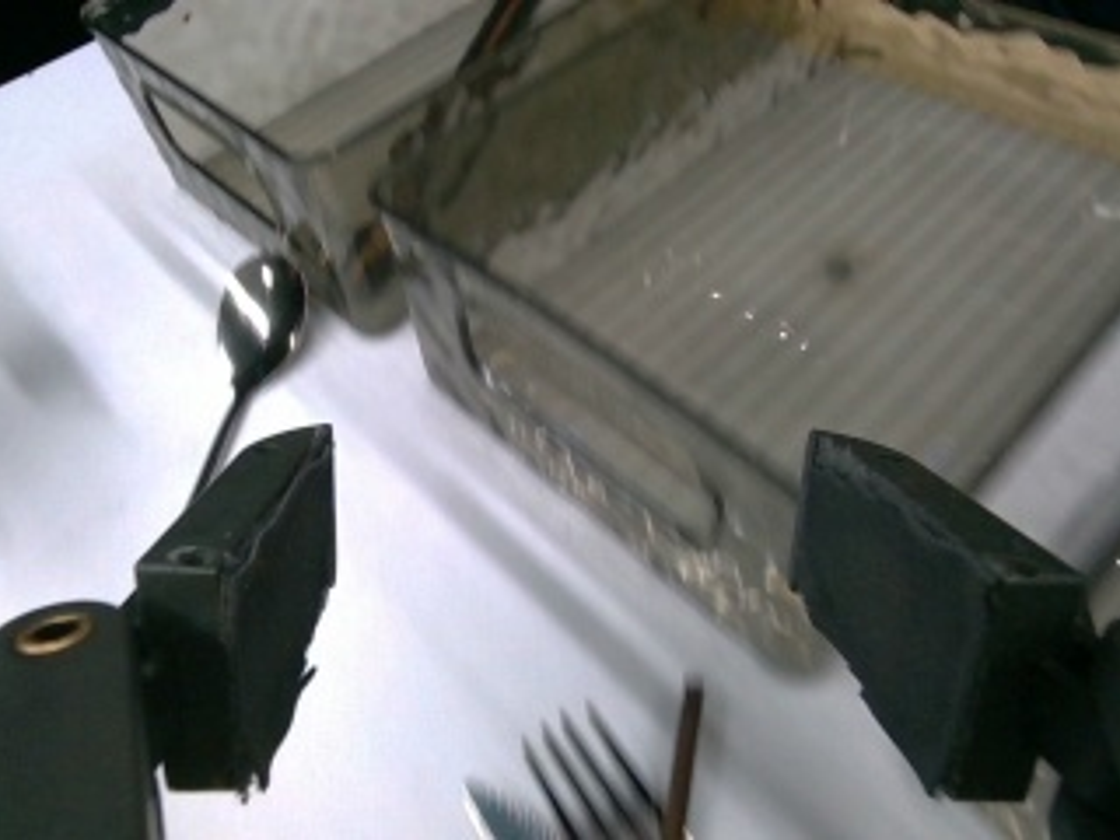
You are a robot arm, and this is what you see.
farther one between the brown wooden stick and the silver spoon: the silver spoon
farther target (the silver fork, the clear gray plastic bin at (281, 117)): the clear gray plastic bin
